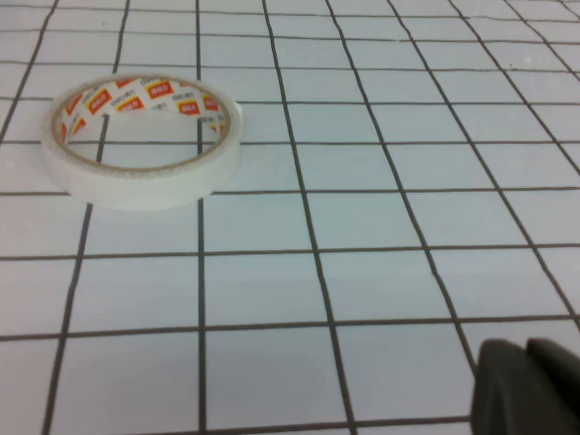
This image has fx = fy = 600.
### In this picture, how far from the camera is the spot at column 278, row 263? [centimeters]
25.7 centimeters

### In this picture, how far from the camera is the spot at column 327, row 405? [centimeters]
21.0 centimeters

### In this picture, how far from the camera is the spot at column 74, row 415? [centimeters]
19.7 centimeters

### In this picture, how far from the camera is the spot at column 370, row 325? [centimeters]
23.8 centimeters

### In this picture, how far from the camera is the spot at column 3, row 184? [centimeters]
27.8 centimeters

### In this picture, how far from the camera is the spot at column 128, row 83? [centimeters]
32.4 centimeters

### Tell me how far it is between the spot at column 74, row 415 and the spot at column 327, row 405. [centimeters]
8.4 centimeters

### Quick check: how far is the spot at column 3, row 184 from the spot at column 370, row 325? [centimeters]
17.8 centimeters

